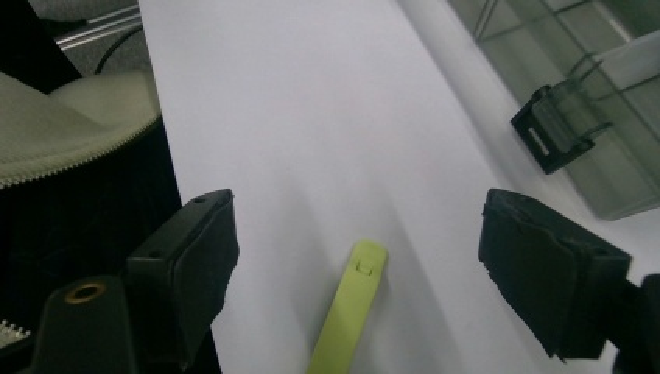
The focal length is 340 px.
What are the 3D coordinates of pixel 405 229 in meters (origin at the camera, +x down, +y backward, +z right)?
(0.017, -0.136, 0.031)

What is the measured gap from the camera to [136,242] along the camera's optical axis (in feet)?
0.588

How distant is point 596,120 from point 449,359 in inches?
3.68

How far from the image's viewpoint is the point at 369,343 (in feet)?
0.407

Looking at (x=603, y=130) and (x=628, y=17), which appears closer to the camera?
(x=603, y=130)

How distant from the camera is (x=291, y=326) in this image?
0.127 m

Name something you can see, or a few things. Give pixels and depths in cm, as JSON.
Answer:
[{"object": "yellow-green plastic strip", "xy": [349, 310], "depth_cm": 11.6}, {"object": "black latch", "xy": [554, 130], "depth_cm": 11.8}, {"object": "pale sleeve", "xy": [69, 123], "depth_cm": 19.7}]

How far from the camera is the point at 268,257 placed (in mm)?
136

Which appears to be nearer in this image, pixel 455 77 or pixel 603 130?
pixel 603 130

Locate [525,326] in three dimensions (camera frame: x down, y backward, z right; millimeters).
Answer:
(51, -122, 71)

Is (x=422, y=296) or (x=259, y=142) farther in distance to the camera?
(x=259, y=142)

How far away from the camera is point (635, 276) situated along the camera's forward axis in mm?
124

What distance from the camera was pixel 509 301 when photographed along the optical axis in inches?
3.18

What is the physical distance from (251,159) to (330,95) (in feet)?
0.155

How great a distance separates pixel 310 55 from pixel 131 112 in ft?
0.515

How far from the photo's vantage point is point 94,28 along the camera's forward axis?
1.111 m

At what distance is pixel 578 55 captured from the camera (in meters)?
0.106

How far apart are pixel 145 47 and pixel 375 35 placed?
1162mm
